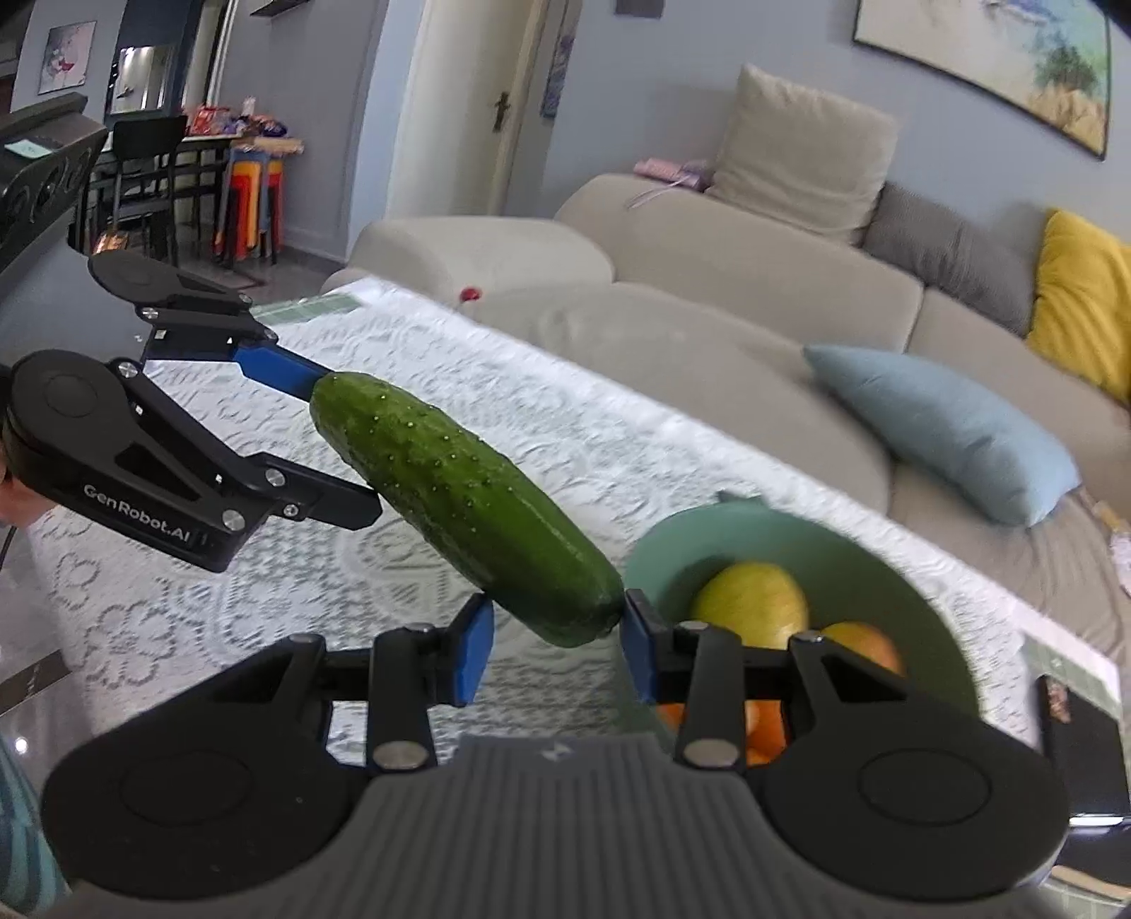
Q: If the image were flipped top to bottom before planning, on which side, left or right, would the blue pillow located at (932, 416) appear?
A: right
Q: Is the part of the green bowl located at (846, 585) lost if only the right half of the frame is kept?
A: no
